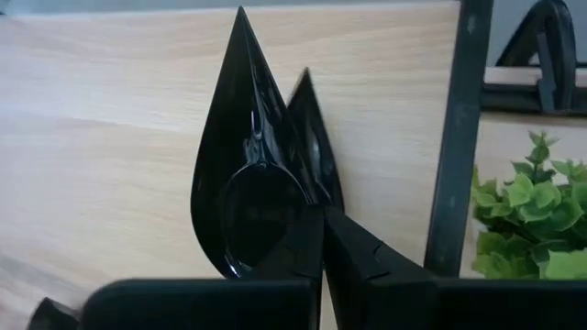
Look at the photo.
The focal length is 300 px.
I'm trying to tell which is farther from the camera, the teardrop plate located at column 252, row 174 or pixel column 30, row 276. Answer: Pixel column 30, row 276
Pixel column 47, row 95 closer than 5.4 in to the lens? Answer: No
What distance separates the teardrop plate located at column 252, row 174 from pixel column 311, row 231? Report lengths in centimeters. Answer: 4.7 cm
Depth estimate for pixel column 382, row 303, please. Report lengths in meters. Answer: 0.053 m
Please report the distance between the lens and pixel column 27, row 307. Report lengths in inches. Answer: 15.5 in
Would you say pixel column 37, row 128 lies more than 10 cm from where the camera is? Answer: Yes
